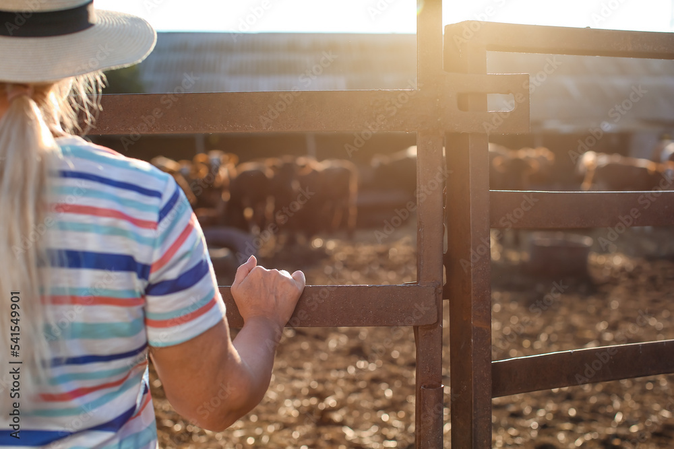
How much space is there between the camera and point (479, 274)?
5.19 ft

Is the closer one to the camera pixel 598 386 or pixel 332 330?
pixel 598 386

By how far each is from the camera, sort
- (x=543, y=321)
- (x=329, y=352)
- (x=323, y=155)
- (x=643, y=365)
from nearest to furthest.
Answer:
(x=643, y=365) < (x=329, y=352) < (x=543, y=321) < (x=323, y=155)

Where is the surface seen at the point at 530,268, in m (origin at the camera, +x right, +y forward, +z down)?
(2.66, 7.52, 0.61)

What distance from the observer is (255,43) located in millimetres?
22953

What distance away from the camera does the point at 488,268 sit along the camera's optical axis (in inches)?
61.7

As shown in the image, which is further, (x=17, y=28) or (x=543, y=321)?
(x=543, y=321)

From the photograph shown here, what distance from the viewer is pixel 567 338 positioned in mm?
4477

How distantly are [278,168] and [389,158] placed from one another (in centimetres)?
620

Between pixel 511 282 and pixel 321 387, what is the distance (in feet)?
14.3

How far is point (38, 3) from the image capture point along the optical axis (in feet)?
2.77

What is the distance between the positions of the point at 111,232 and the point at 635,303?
6.02m

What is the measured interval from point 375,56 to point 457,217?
21.5 meters

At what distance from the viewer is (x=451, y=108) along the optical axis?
1518 mm

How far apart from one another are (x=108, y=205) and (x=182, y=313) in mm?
202

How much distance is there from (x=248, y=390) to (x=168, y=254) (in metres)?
0.31

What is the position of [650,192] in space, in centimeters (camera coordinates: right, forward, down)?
(101, 176, -10)

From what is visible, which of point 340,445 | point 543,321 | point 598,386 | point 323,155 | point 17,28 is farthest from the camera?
point 323,155

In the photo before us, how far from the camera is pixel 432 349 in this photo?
1.55 meters

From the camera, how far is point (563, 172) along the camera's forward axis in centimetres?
2069

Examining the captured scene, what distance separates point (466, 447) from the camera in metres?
1.61

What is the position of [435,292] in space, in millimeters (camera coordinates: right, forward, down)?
(278, 1535, 192)
